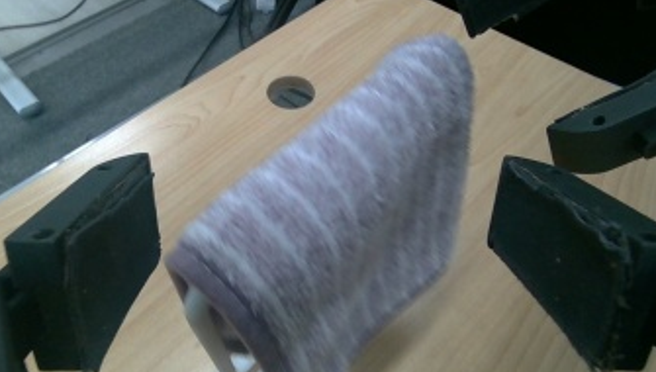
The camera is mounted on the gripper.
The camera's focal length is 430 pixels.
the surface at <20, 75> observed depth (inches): 51.2
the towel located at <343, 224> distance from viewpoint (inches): 5.6
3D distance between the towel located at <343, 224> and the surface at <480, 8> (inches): 4.3
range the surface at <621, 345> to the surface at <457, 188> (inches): 5.2
